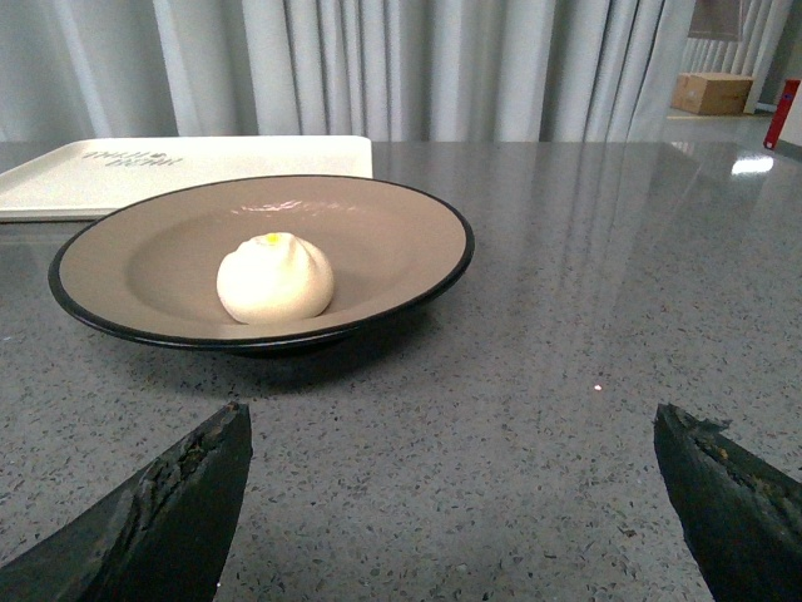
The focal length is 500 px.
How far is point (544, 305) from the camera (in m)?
0.311
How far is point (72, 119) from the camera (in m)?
0.707
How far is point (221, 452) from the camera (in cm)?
8.4
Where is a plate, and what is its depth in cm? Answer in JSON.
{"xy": [134, 275], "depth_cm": 28.1}
